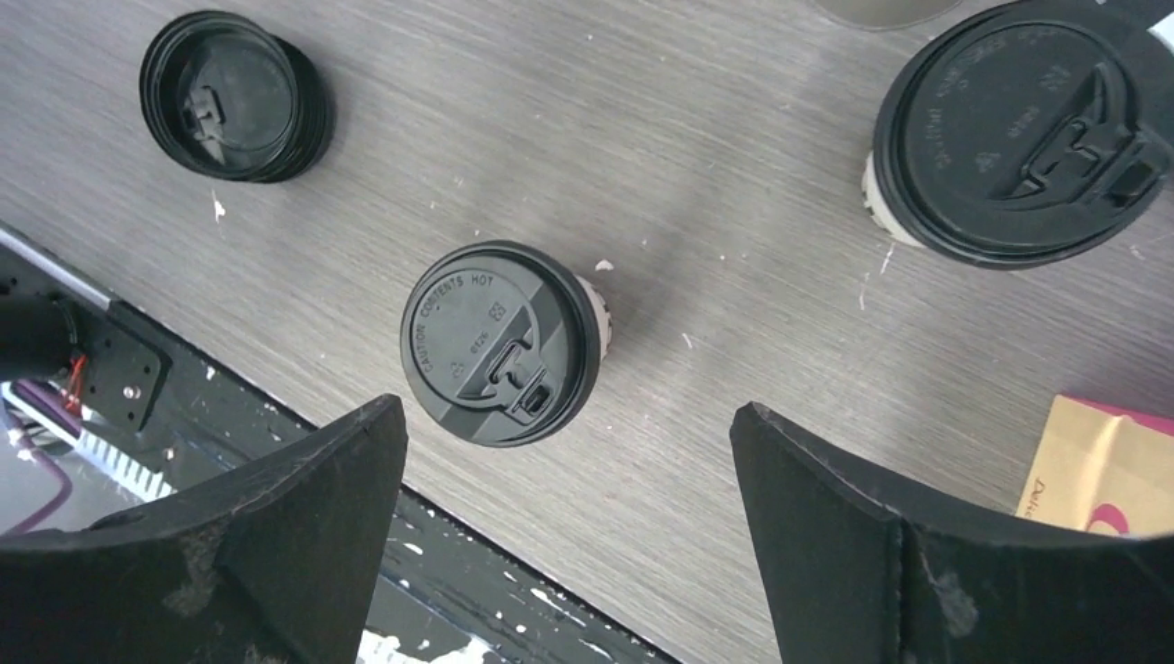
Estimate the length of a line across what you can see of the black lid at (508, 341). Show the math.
Real span ≈ 8.7 cm
Edges: (408, 375), (593, 313)
Span in the image = sqrt((593 - 408)^2 + (375 - 313)^2) = 195 px
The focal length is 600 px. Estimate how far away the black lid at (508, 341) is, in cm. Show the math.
Distance from the camera = focal length * real span / span in the image = 600 * 8.7 / 195 = 26.8 cm
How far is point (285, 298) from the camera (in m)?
0.412
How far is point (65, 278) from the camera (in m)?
0.458
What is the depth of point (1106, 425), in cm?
25.8
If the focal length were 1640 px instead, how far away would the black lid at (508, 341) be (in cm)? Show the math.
Distance from the camera = focal length * real span / span in the image = 1640 * 8.7 / 195 = 73.2 cm
